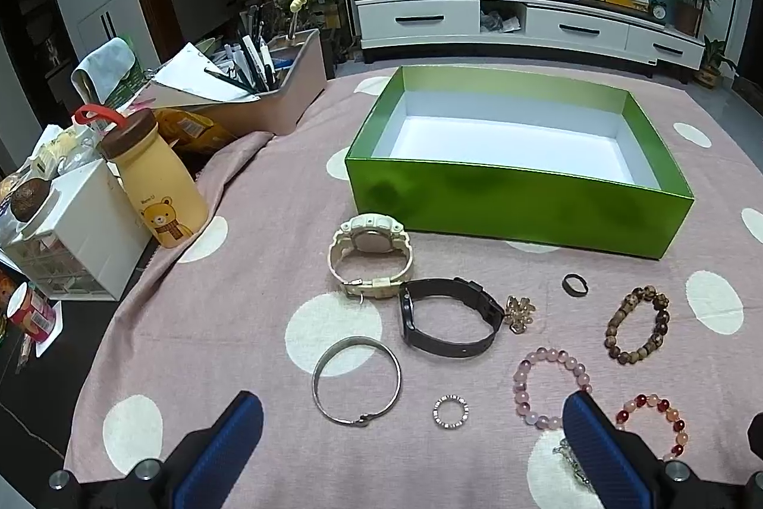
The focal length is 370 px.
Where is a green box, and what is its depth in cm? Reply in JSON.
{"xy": [478, 151], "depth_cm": 37.4}
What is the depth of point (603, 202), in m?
0.24
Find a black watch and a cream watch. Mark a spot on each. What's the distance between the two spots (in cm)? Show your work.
Black watch: pixel (458, 289), depth ≈ 25.8 cm
Cream watch: pixel (373, 232), depth ≈ 27.2 cm
Difference in the image plane ≈ 7.5 cm
Depth difference = 27.2 − 25.8 = 1.4 cm
Straight-line distance = √(difference in the image plane² + depth difference²) = √(7.5² + 1.4²) = 7.6 cm
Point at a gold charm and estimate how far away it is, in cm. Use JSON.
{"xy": [518, 310], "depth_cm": 24.6}
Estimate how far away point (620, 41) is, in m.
1.42
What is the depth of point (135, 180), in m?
0.26
